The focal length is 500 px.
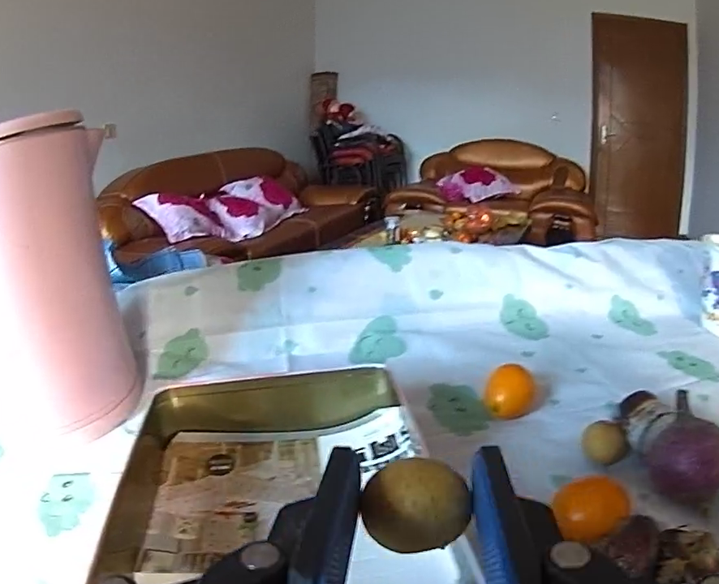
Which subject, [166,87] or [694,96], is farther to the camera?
[694,96]

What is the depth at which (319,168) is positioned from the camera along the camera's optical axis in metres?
4.45

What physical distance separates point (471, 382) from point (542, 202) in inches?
128.41

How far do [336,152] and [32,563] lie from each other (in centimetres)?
418.5

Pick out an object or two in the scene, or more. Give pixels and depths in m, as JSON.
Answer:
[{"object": "small yellowish fruit", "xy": [604, 441], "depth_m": 0.254}, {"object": "pink kettle", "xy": [23, 269], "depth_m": 0.273}, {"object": "small orange fruit", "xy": [509, 391], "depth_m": 0.308}, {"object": "open tin", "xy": [267, 399], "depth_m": 0.302}, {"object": "purple round fruit", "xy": [689, 460], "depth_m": 0.203}, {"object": "small greenish-brown fruit", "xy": [415, 504], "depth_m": 0.105}]

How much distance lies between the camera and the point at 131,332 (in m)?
0.43

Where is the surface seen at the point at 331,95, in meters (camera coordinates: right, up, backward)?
(-0.307, 1.926, -4.597)

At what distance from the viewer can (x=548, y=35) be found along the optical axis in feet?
12.17

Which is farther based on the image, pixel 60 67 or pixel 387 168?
pixel 387 168

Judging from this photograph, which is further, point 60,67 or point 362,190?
point 362,190

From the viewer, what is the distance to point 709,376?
33.7 cm

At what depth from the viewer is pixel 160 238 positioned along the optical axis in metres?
2.35

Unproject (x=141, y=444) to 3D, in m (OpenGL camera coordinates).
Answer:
(-0.119, -0.078, -0.240)

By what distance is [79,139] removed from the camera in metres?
0.30

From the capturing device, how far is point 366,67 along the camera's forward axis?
442.4 cm

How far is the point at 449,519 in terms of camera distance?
0.10m

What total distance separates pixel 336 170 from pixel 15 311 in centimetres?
409.3

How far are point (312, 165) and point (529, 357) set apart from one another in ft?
14.41
